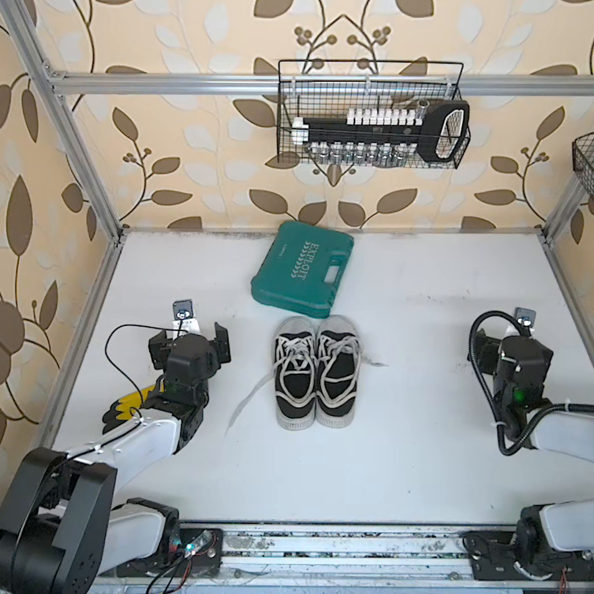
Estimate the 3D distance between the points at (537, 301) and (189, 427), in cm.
85.3
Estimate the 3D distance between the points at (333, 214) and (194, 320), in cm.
56.8
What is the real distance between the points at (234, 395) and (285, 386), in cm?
12.9
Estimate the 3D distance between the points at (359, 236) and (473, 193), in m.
0.308
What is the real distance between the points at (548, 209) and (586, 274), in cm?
19.3
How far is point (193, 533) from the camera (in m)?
0.763
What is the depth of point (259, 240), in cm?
121.4
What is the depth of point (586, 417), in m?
0.571
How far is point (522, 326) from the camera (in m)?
0.786
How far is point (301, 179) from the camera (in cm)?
114.2
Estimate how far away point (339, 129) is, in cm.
84.8
